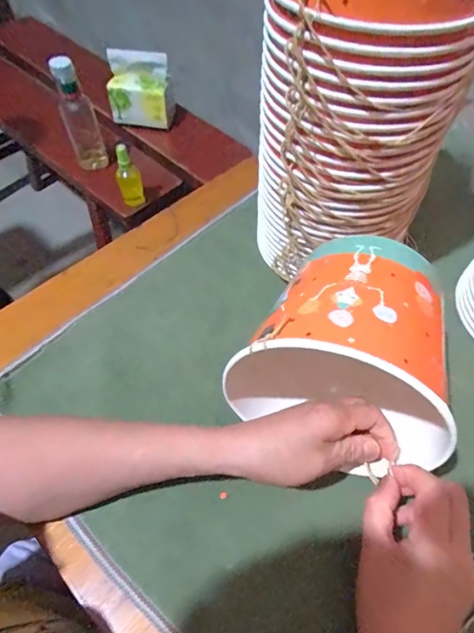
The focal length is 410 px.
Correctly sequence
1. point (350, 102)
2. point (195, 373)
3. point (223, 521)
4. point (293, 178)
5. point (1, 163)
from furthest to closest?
point (1, 163)
point (195, 373)
point (293, 178)
point (223, 521)
point (350, 102)

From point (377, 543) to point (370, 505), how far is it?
25 millimetres

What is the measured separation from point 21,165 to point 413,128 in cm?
160.5

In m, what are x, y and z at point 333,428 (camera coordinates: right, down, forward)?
(0.072, 0.083, 0.295)

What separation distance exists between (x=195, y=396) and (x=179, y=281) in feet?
0.44

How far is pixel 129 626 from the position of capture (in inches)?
11.66

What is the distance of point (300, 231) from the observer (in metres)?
0.40

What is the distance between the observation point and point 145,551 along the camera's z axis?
32.1 centimetres

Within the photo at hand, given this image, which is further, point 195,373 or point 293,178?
point 195,373

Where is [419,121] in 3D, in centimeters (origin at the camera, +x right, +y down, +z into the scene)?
(13.6, -14.3, 30.2)

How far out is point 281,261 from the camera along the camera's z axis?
0.45 meters

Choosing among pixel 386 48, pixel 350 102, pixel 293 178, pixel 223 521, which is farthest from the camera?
pixel 293 178

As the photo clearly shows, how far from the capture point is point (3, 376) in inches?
16.00

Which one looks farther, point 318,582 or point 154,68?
point 154,68

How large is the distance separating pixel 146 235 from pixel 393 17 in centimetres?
34.3

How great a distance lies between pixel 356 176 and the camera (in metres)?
0.34

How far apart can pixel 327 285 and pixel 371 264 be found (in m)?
0.04

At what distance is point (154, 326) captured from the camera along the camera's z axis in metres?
0.43

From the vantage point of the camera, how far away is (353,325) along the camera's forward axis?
0.25 m

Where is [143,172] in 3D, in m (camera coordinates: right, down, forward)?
(-0.184, -0.283, 0.849)

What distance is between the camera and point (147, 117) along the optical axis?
99.2 centimetres

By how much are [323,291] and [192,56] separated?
1182 mm

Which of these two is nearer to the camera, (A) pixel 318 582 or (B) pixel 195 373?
(A) pixel 318 582
